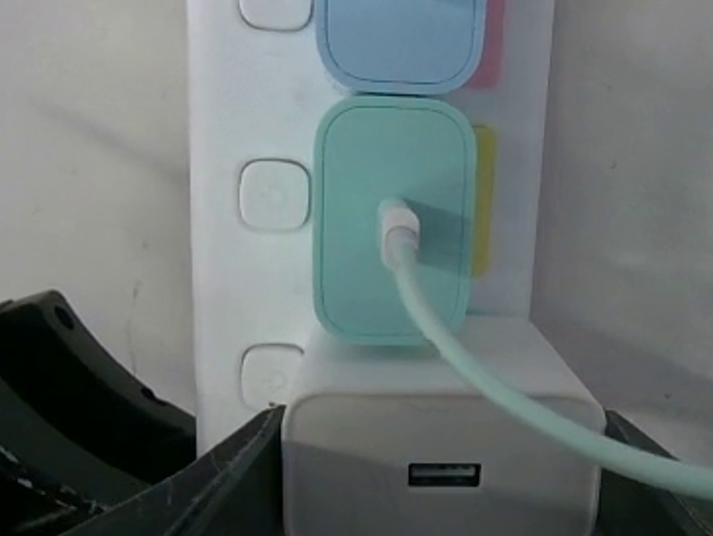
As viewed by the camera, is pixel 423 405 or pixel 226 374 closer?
pixel 423 405

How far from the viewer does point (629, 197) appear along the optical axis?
18.0cm

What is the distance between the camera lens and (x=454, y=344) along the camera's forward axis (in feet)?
0.386

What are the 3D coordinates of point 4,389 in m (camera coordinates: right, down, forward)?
(-0.076, 0.027, 0.175)

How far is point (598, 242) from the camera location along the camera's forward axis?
186 millimetres

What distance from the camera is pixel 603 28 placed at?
0.181 metres

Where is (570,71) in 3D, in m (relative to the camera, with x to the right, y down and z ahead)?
(0.052, -0.048, 0.188)

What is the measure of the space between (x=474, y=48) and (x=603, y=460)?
0.079m

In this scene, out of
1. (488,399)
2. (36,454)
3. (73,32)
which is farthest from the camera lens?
(73,32)

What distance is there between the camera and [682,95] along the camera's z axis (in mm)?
169

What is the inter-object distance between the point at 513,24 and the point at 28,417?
0.135m

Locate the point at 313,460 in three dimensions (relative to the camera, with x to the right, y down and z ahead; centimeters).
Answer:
(-0.7, 3.1, 12.5)

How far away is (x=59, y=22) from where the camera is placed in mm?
356

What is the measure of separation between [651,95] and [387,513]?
11.3 centimetres

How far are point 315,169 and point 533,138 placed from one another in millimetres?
55

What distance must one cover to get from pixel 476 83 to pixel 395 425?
0.272ft

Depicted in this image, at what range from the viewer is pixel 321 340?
157 millimetres

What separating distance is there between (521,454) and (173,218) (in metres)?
0.219

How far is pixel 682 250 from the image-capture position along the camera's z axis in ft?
0.562

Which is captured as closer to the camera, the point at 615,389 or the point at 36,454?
the point at 36,454

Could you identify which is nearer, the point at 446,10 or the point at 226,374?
the point at 446,10

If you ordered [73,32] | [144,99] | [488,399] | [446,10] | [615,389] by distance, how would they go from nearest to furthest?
[488,399] < [446,10] < [615,389] < [144,99] < [73,32]

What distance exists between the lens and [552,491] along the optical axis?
0.121 m
